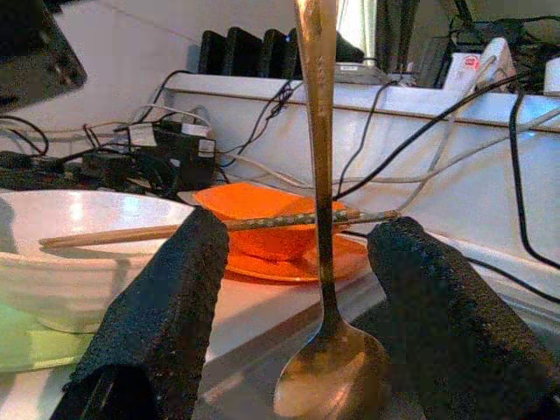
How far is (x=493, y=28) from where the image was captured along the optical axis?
489 millimetres

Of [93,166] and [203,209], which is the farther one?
[93,166]

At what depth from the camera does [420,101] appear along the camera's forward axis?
1.611 feet

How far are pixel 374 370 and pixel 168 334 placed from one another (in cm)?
10.0

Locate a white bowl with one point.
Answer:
(78,255)

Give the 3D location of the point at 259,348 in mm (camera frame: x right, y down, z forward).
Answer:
(-13, 97, 240)

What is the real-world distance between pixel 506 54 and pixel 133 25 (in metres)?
0.698

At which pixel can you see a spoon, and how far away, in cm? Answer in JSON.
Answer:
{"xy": [323, 262], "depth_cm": 10.9}

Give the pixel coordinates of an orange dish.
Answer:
(270, 236)

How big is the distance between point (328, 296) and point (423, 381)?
1.81 inches

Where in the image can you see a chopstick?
(132, 233)

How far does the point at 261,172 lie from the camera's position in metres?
0.677

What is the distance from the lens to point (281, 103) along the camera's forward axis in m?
0.587

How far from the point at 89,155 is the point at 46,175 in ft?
0.252

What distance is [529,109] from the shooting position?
1.332 feet

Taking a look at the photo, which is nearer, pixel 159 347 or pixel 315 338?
pixel 159 347

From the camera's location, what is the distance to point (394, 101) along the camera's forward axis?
51.5 cm

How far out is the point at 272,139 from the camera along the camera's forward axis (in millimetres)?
658

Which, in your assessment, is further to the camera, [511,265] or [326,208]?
[511,265]

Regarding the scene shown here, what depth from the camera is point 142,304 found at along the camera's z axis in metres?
0.065

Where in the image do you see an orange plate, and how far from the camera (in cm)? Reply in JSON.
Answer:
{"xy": [289, 265], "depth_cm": 38.6}

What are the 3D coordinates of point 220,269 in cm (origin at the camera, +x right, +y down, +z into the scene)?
(-1.5, 1.7, 9.2)
